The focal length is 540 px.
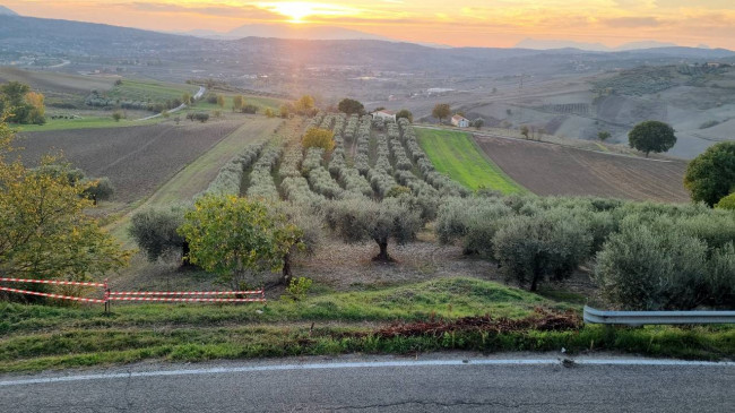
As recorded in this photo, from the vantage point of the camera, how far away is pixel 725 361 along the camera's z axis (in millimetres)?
8609

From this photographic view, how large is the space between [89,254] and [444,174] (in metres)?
47.9

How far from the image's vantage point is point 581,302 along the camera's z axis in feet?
58.0

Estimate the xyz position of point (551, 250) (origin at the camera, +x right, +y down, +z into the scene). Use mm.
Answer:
(6366, 1528, 18672)

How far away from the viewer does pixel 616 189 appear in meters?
60.1

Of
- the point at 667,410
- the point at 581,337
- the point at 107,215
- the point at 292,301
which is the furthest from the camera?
the point at 107,215

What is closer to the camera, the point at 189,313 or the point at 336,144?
the point at 189,313

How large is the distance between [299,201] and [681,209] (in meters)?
19.5

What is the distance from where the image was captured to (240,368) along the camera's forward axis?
8453 mm

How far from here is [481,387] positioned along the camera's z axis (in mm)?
7762

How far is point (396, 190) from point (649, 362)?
115 ft

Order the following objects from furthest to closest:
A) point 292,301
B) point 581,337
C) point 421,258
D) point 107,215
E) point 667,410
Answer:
point 107,215 → point 421,258 → point 292,301 → point 581,337 → point 667,410

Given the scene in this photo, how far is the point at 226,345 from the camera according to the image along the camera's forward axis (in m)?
9.27

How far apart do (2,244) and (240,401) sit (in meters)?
12.2

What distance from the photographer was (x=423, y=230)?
32.7 metres

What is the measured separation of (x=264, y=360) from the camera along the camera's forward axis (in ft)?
28.7

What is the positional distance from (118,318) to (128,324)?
1.12 ft

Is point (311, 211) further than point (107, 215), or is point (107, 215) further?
point (107, 215)

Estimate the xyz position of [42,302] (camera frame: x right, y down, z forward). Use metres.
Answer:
(-8.67, 2.56, 14.38)

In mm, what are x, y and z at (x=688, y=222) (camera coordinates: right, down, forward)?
(10577, 522, 17781)

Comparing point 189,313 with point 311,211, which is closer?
point 189,313

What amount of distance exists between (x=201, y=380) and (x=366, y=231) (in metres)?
17.2

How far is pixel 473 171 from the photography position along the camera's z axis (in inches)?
2623
